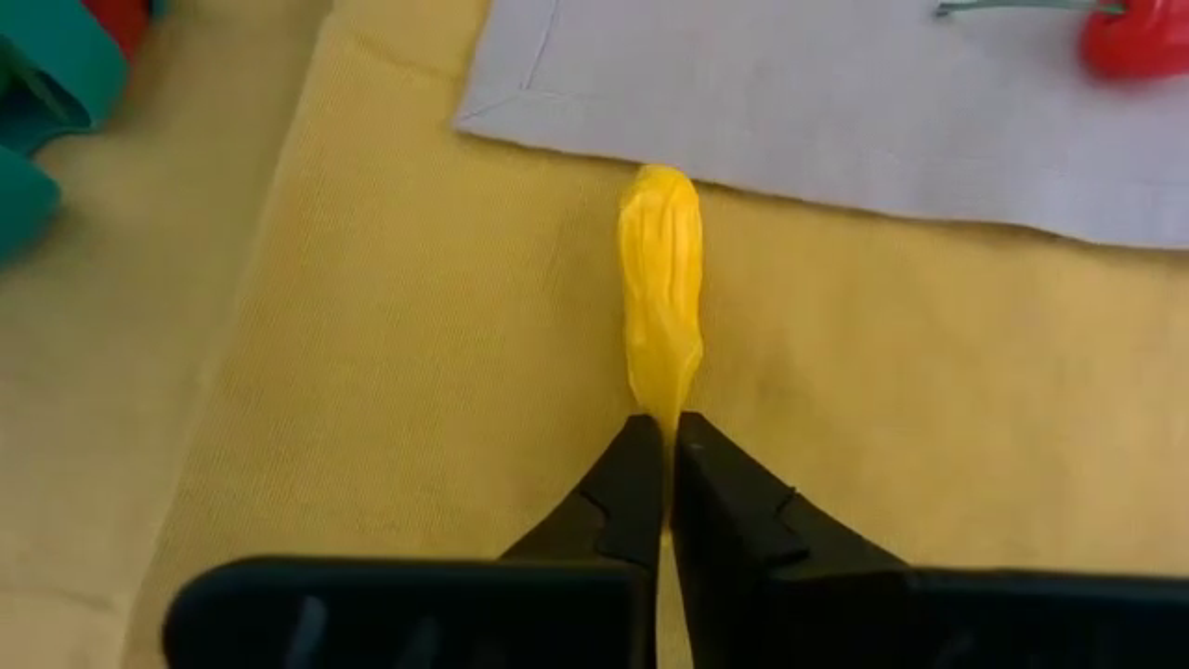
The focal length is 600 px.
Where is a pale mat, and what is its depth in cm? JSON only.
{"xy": [838, 93], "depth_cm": 12.9}
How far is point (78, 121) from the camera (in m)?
0.114
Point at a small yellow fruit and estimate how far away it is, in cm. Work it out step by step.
Location: (662, 279)
Endpoints: (625, 306), (699, 306)
Size in pixels = 699 − 625 = 74 px
Physical size ≈ 1.3 cm
Distance from the camera = focal length × physical size / size in pixels = 600 × 1.3 / 74 = 10.5 cm
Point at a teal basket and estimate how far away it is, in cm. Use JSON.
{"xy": [45, 112], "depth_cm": 11.7}
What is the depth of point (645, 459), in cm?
8.5
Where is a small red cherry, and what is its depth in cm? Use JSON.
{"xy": [1134, 43], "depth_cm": 12.4}
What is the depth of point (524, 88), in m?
0.126
